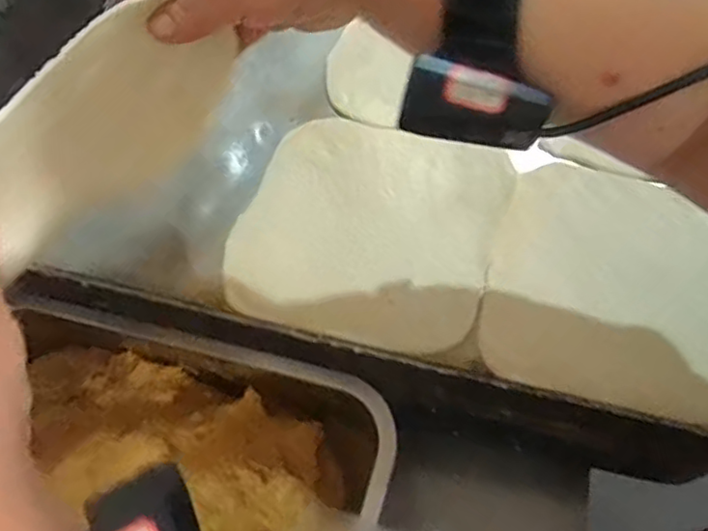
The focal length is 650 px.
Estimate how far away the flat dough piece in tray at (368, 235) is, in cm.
49.4
